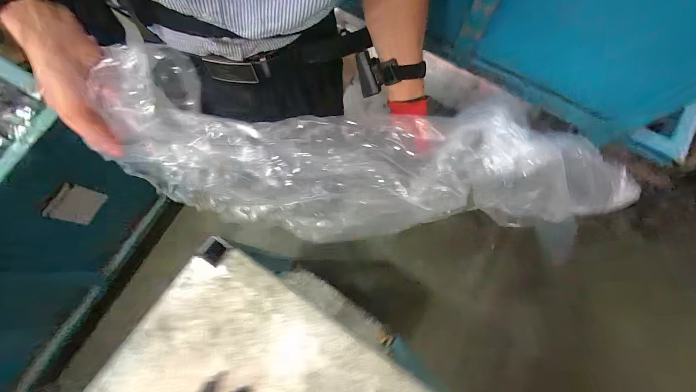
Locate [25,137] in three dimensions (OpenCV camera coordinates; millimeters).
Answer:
(-802, -144, 746)

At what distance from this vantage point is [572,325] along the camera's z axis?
1.130 meters

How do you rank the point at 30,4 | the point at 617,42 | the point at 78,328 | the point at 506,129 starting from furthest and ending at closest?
the point at 78,328 > the point at 617,42 > the point at 506,129 > the point at 30,4

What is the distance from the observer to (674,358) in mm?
1029

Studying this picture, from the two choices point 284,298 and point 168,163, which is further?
point 284,298

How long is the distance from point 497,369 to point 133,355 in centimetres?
129.3

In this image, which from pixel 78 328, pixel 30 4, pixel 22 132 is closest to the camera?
pixel 30 4

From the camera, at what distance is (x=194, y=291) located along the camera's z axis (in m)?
0.480

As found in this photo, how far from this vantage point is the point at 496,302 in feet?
4.170

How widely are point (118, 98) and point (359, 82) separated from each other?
329 mm

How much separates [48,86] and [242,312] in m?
0.370

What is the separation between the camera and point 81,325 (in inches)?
43.47

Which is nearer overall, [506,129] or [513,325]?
[506,129]

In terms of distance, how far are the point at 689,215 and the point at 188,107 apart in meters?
1.782

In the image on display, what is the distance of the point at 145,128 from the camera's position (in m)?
0.347

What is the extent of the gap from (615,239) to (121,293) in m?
2.039

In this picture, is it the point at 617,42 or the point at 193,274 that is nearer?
the point at 193,274

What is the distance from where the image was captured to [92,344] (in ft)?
3.697

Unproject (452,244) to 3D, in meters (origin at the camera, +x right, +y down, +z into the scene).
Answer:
(0.494, 0.229, 1.417)

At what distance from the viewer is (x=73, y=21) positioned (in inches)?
12.43

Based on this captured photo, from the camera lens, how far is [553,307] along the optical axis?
46.11 inches

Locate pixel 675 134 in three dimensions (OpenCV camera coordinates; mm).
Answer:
(614, -115, 562)

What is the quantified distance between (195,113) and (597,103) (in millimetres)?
687
